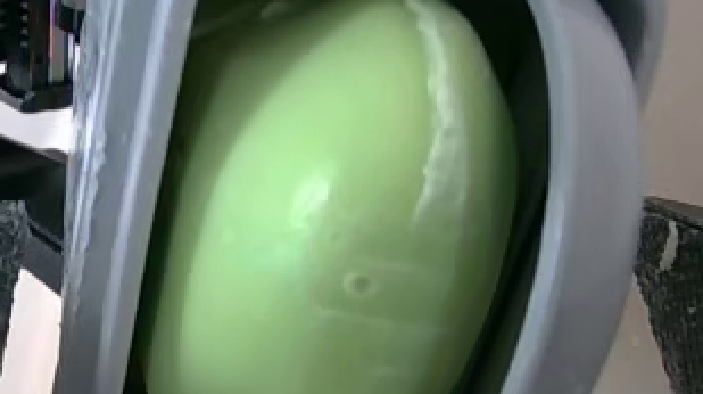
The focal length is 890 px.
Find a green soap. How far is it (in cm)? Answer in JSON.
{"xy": [328, 253], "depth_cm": 6.4}
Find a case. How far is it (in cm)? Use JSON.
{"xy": [112, 71], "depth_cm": 6.9}
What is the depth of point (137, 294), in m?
0.07
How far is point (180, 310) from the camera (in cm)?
7.2
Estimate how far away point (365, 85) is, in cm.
6.6
